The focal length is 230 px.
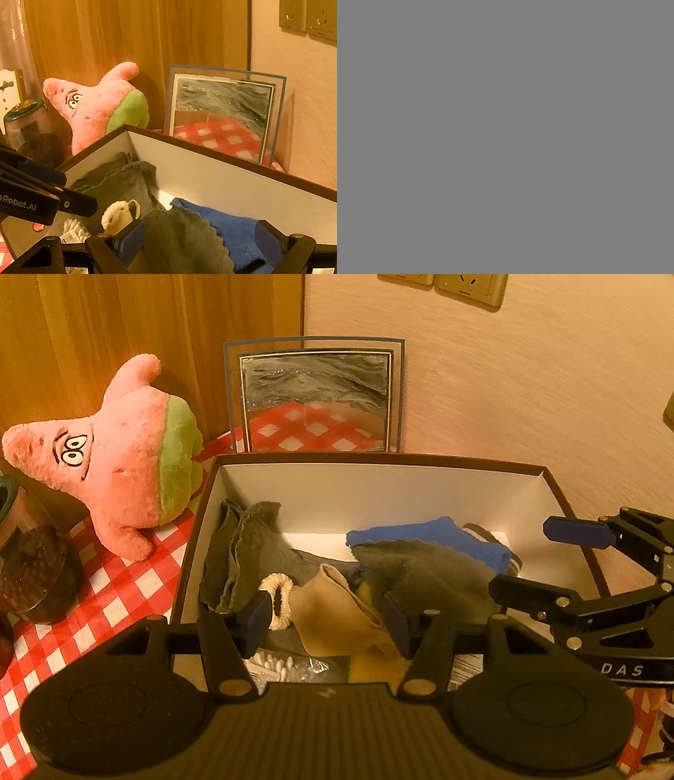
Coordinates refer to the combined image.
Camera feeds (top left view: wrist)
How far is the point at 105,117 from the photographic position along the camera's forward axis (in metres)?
0.43

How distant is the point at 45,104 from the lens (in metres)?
0.48

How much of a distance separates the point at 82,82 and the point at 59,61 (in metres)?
0.08

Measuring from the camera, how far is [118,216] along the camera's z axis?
313mm

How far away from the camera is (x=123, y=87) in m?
0.45

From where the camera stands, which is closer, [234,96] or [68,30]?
[234,96]

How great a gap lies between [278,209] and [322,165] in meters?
0.11

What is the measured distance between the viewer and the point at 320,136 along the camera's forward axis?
28.7 centimetres

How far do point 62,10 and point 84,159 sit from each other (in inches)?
13.67

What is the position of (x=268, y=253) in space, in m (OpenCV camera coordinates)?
(0.047, 0.055, 0.096)

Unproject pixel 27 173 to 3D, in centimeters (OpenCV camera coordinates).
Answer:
(-13.7, 3.0, 19.7)

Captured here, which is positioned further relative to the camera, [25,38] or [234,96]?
[25,38]

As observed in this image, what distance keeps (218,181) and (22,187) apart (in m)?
0.23

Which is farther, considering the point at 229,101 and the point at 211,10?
the point at 211,10

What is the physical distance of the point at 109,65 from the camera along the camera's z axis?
50.3 cm

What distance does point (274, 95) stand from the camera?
13.47 inches

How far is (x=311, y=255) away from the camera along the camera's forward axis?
0.218ft
